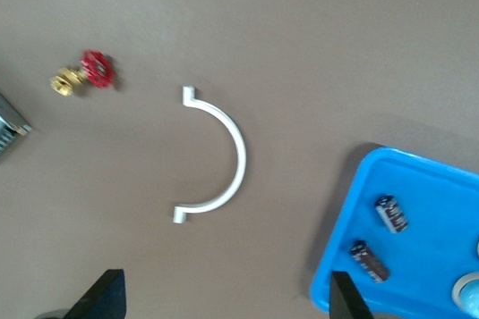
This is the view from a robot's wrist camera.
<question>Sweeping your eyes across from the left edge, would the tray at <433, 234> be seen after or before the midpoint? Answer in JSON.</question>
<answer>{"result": "after"}</answer>
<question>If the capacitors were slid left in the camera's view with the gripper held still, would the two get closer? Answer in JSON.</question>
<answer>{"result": "yes"}</answer>
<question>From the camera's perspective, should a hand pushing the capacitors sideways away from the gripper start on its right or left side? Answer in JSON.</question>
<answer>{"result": "left"}</answer>
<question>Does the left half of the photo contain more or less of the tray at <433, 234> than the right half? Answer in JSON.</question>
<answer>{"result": "less"}</answer>
